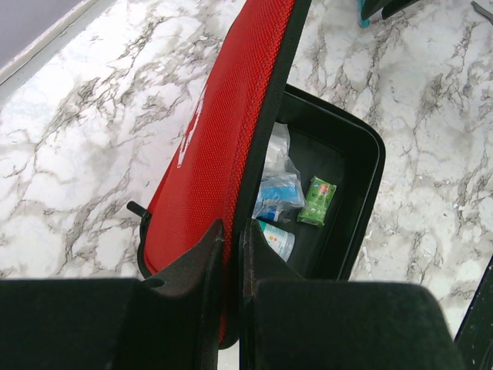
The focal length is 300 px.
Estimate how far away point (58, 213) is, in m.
0.390
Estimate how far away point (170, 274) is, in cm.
8.2
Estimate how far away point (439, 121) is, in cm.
49.4
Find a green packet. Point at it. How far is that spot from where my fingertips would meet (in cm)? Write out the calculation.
Where the fingertips would meet: pixel (234, 226), depth: about 14.9 cm
Green packet: pixel (320, 192), depth: about 40.5 cm
Ahead = object depth - fingertip depth = 40.5 - 14.9 = 25.6 cm
Right of the fingertips: about 10.3 cm
Down from the fingertips: about -1.4 cm
Straight-line distance = sqrt(ahead^2 + right^2 + down^2) = sqrt(25.6^2 + 10.3^2 + (-1.4)^2) = 27.6 cm
